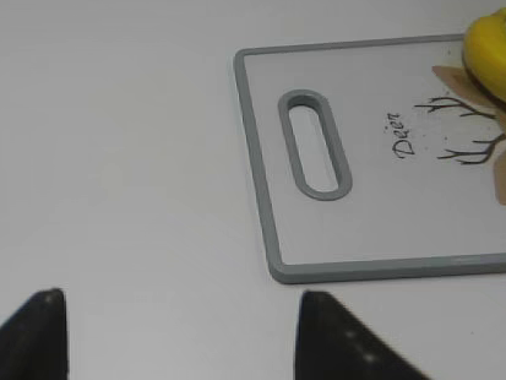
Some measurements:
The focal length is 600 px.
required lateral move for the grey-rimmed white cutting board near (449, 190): Right.
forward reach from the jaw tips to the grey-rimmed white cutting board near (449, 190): 28.3 cm.
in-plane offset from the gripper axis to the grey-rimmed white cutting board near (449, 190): Right 18.7 cm, down 8.1 cm.
